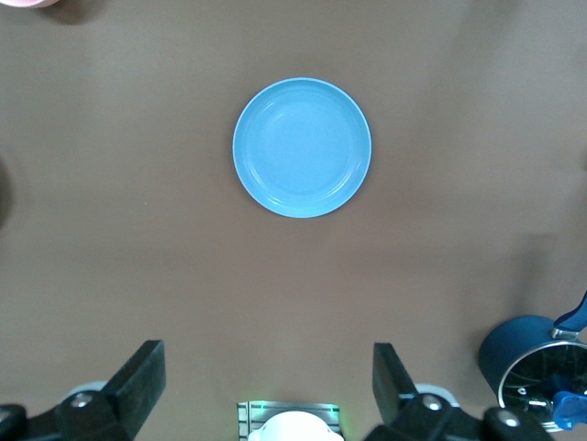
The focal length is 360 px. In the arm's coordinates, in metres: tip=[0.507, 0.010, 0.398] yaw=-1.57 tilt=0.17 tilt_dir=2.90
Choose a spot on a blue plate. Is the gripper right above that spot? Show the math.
Blue plate: at (303, 137)
Where the gripper would land: (296, 189)
Offset right in the picture ≈ 0.010 m
Offset up in the picture ≈ 0.078 m
Picture right, in the arm's axes = (cos(yaw), sin(yaw)) = (cos(-1.57), sin(-1.57)) = (0.001, -1.000)
Picture up, in the arm's axes = (-sin(yaw), cos(yaw)) = (1.000, 0.001)
Move = offset right × picture right + offset up × picture up = 0.010 × (0.001, -1.000) + 0.078 × (1.000, 0.001) = (0.078, -0.010) m
Goal = tip + move = (0.507, 0.010) + (0.078, -0.010) = (0.585, 0.000) m
Length of the move = √(0.078² + (-0.010)²) = 0.079 m
Lined up (within 0.02 m)? 0.079 ≥ 0.02, so no
